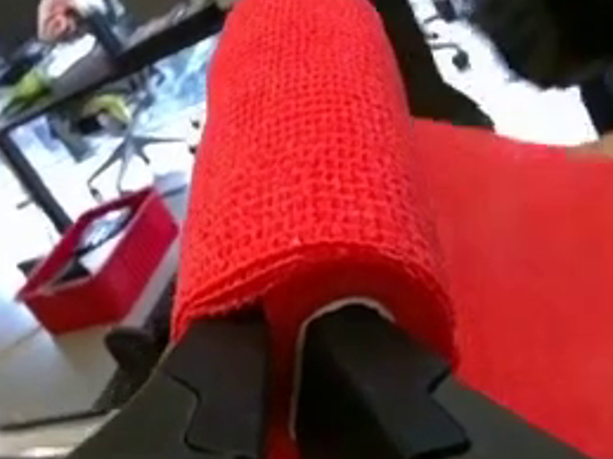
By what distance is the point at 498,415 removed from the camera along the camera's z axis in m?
0.069

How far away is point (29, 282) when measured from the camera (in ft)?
9.163

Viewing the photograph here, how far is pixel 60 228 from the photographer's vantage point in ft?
10.447

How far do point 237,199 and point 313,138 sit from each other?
1.5 cm

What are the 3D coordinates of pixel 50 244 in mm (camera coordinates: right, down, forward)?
(-1120, 69, 3246)

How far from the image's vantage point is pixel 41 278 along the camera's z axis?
2.789m

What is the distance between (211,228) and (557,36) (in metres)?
0.265

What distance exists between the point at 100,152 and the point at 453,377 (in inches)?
144.38

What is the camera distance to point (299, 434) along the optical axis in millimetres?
97

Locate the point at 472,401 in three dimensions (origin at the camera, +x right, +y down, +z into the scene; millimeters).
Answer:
(14, 15, 72)

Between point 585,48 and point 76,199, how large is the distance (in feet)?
11.098

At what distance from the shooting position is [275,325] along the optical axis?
90mm

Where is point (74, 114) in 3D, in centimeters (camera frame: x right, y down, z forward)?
(-109.0, -53.9, 346.7)

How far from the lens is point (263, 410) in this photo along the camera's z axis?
69 mm

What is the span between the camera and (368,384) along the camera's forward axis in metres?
0.074

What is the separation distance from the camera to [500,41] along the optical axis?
13.79 inches

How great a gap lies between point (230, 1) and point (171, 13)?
309mm
